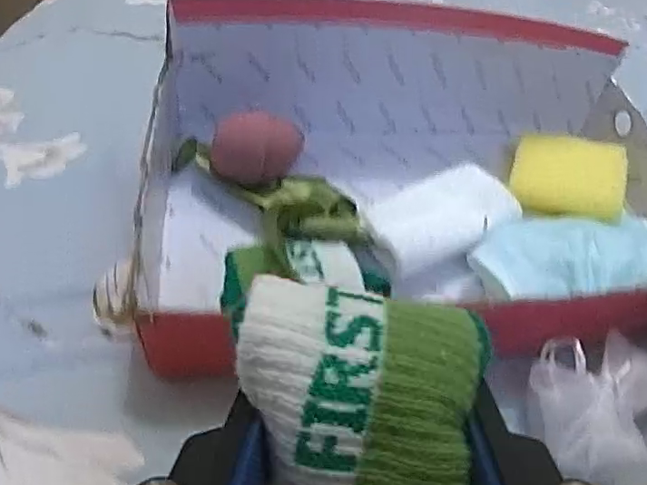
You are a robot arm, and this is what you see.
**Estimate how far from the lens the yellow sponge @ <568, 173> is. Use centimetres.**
29.7 centimetres

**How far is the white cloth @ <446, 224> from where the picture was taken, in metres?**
0.268 metres

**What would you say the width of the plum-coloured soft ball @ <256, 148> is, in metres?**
0.044 metres

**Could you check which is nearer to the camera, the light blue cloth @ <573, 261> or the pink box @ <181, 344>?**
the pink box

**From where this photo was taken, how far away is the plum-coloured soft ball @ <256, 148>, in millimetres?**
275 millimetres

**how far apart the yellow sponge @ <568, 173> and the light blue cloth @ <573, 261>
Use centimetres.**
6.8 centimetres

